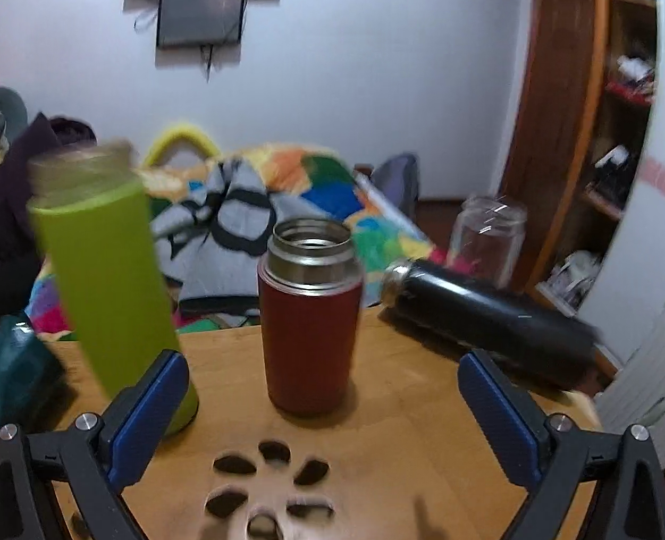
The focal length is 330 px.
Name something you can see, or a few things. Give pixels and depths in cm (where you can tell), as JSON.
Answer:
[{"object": "black cup", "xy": [488, 323], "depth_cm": 25.2}, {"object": "red cup", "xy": [309, 318], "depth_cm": 17.0}, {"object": "green cup", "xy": [106, 278], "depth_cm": 12.2}, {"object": "flower-shaped cut-out", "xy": [270, 491], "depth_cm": 16.2}, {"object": "wooden table", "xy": [403, 448], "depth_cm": 19.5}, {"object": "clear glass jar", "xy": [488, 235]}]

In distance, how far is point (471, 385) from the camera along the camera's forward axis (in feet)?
0.334

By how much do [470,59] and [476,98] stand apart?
28.2 centimetres

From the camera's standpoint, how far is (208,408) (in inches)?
8.29

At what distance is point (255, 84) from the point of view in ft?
4.616

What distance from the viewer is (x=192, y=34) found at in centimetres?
109.7

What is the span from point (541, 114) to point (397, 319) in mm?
2289

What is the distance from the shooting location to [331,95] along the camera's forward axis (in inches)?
61.87

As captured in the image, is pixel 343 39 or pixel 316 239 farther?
pixel 343 39

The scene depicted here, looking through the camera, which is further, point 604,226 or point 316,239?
point 604,226

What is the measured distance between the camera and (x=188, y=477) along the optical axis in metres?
0.160

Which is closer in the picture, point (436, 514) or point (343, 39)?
point (436, 514)

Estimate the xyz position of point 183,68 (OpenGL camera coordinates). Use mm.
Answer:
(-711, 959, -1228)

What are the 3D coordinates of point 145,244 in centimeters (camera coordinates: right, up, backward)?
(-9.0, 1.2, -13.9)

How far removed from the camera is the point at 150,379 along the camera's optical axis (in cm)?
8.6

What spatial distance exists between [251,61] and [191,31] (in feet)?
1.144

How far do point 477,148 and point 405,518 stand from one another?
7.929 ft

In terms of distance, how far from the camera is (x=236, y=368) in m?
0.248
